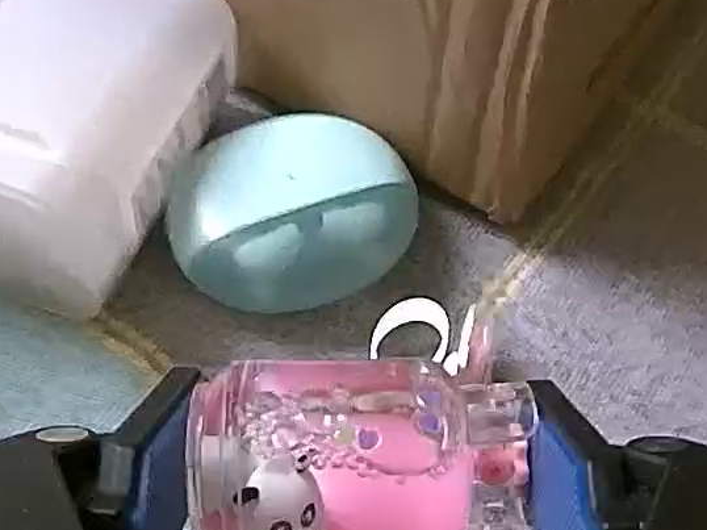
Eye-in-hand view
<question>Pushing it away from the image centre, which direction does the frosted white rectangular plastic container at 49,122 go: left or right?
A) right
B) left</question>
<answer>B</answer>
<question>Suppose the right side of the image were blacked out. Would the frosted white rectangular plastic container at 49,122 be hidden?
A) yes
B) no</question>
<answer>B</answer>
